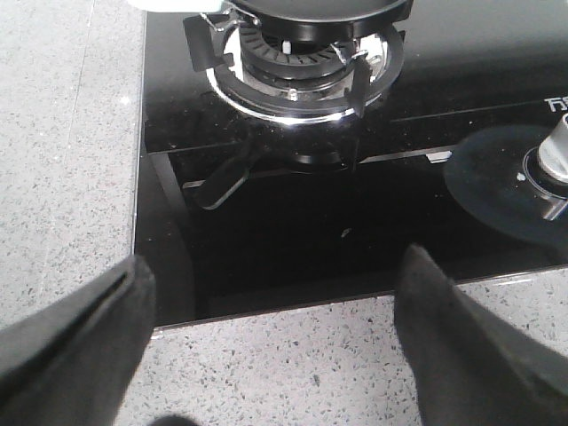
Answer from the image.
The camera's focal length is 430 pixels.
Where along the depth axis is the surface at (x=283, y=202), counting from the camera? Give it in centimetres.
Its depth is about 31.9 cm.
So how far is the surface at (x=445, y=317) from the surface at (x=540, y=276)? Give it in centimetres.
Approximately 23.3 cm.
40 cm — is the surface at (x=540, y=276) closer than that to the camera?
Yes.
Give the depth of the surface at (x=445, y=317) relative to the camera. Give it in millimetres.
That's 89 mm.
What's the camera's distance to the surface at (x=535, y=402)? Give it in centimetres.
The camera is 6.4 cm from the surface at (x=535, y=402).
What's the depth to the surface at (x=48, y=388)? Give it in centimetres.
It's about 6.7 cm away.
